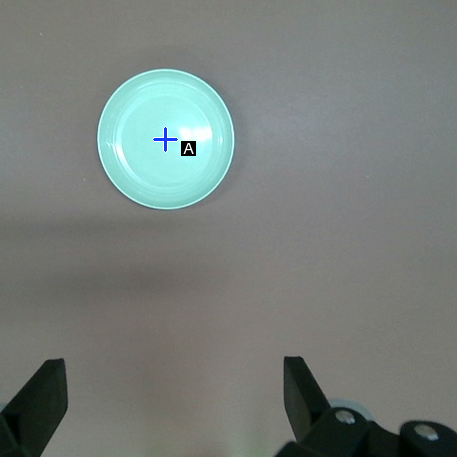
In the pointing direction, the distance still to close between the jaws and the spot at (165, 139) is 40.8 cm.
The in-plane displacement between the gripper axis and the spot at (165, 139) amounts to 3.6 cm left and 14.9 cm up.
